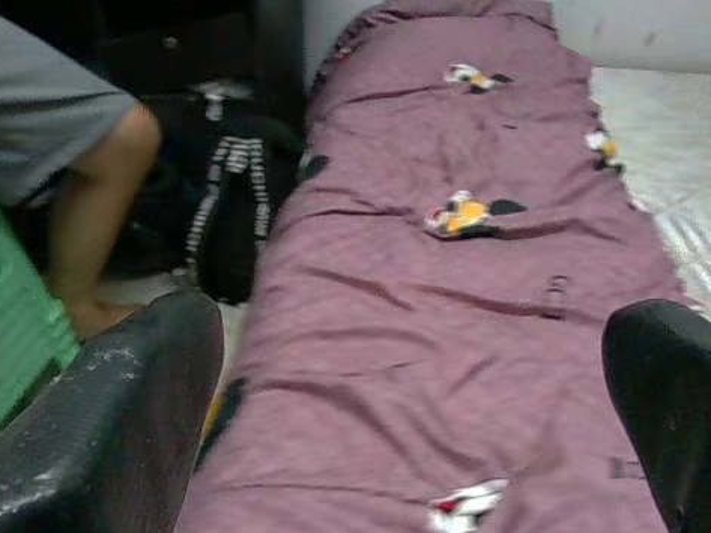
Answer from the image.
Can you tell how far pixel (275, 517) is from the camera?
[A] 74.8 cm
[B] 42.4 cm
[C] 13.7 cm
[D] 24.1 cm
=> [B] 42.4 cm
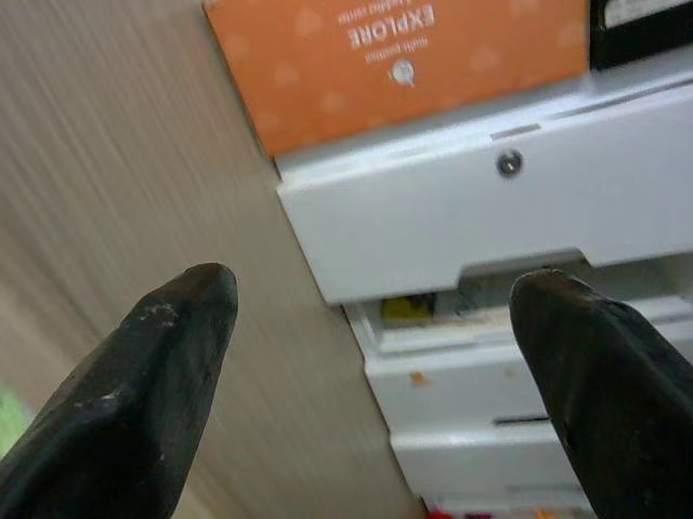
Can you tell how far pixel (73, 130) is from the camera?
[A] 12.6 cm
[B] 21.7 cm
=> [B] 21.7 cm
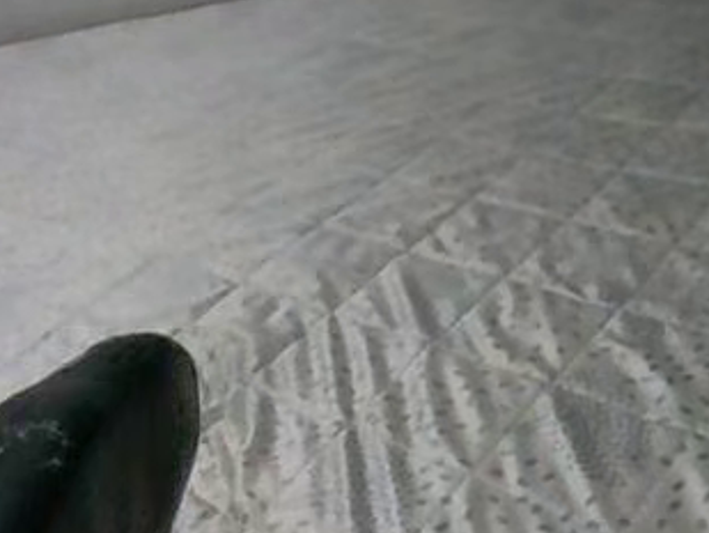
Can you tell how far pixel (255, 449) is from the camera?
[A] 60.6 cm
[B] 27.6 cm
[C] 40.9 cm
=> [A] 60.6 cm
